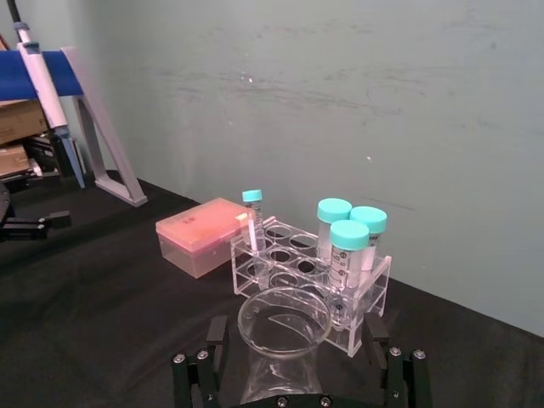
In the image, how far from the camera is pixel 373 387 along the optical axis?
291 millimetres

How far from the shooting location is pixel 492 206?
571mm

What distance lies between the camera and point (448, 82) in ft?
1.802

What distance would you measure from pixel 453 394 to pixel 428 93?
1.552ft

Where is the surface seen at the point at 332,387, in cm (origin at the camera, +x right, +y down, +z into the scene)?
(5.4, 16.1, 29.4)

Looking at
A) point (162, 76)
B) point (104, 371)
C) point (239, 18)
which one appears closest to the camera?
point (104, 371)

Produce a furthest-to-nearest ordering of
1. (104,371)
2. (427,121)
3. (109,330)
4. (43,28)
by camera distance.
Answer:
1. (43,28)
2. (427,121)
3. (109,330)
4. (104,371)

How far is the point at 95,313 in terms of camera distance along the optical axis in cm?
38.0

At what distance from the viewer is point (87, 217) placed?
1.957ft

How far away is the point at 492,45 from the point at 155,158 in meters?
1.068

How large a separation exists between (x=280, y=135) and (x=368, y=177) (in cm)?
23.9

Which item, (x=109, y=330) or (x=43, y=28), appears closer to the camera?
(x=109, y=330)

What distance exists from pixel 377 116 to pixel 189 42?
570 millimetres

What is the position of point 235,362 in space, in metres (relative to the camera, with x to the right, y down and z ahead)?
(-0.034, 0.151, 0.319)

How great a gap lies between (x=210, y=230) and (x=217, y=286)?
0.072m

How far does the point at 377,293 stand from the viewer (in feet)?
1.150

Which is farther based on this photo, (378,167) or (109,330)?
(378,167)

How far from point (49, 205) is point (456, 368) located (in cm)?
70.7

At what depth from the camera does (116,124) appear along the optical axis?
1.340 metres

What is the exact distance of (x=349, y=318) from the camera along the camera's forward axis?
1.011 ft

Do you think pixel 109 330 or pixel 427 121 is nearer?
pixel 109 330

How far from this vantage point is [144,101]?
114.9 cm

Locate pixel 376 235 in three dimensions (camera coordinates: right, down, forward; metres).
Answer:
(0.099, 0.029, 0.315)
